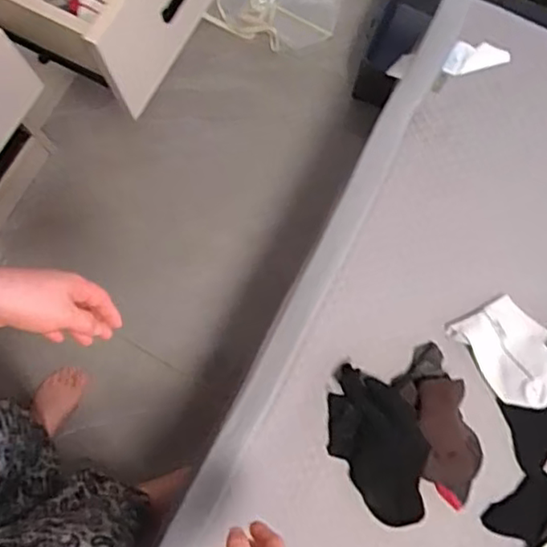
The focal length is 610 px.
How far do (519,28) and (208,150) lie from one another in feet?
2.70

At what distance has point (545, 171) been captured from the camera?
3.025 ft

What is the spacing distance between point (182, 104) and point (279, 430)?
35.77 inches

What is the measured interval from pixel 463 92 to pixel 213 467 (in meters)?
0.66

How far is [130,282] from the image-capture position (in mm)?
1527

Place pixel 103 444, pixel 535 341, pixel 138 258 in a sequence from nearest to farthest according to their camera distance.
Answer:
pixel 535 341 → pixel 103 444 → pixel 138 258

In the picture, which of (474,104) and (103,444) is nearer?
(474,104)

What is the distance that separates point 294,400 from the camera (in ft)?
2.86

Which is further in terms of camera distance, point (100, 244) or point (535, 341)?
point (100, 244)

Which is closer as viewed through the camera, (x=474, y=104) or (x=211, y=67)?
(x=474, y=104)

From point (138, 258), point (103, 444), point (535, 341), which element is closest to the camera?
point (535, 341)

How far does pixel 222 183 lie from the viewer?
1.56 m

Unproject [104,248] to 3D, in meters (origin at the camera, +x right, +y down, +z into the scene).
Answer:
(-0.419, -0.065, 1.500)

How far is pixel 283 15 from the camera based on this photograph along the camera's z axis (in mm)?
1486

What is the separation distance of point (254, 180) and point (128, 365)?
54.6 cm

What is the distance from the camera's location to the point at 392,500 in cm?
83.2

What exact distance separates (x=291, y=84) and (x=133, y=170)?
45.7 cm

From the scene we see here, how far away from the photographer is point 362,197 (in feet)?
2.96

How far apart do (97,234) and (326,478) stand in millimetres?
888

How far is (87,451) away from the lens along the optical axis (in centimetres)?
137.6

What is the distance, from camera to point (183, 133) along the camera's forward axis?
4.931ft

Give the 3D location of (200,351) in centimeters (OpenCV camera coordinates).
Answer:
(-17.7, 18.0, 151.1)

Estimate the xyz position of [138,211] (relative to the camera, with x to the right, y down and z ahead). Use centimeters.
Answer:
(-34.3, -15.9, 153.4)
